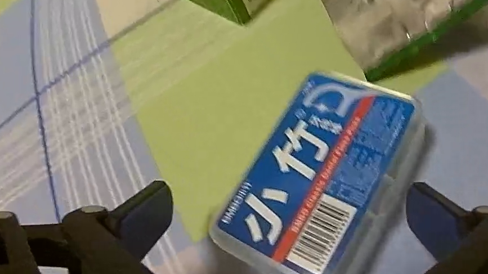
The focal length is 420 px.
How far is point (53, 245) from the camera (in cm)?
8.1
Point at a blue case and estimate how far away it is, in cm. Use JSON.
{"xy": [308, 211], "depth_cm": 13.6}
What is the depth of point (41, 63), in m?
0.29
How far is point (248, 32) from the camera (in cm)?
24.7
